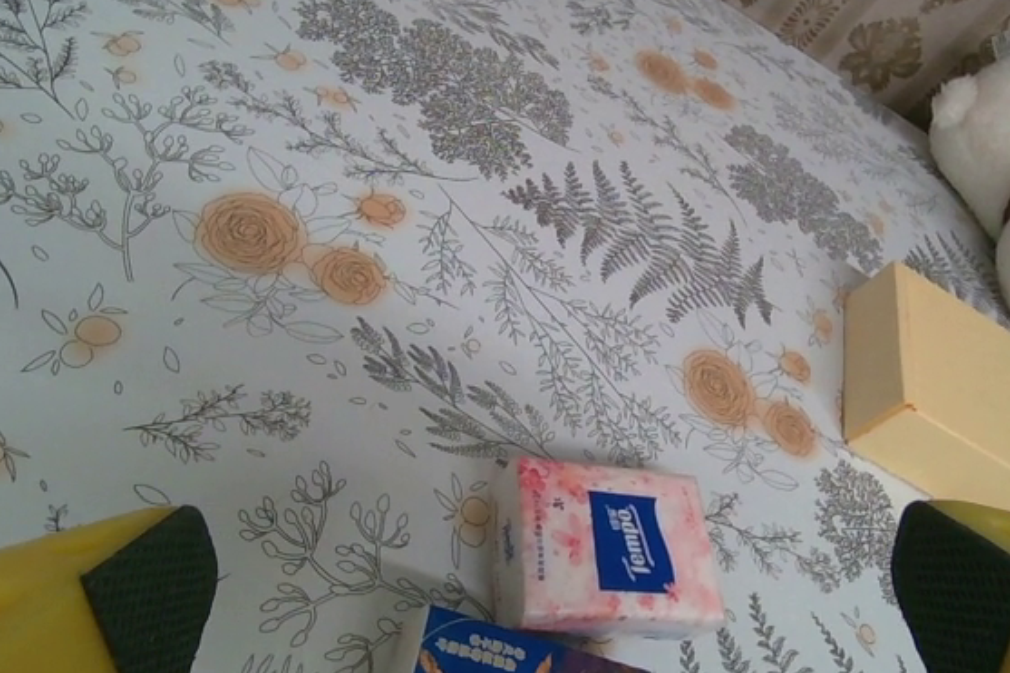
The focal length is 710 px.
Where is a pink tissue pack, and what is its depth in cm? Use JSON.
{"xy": [601, 548], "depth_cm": 22.9}
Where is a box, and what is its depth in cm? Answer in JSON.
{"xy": [960, 409], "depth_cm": 33.1}
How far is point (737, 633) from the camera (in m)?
0.265
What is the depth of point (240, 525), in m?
0.215
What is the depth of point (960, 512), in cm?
8.3
